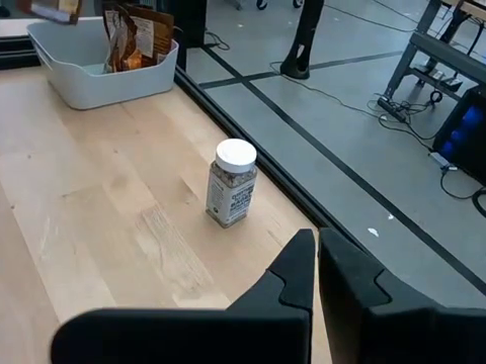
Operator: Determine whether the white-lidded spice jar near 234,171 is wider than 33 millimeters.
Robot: yes
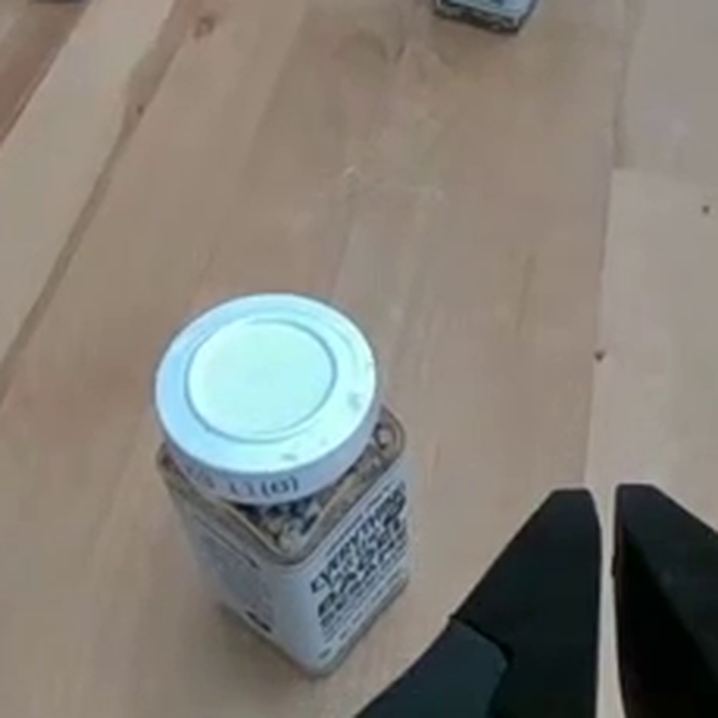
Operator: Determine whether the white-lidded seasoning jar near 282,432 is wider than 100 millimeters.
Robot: no
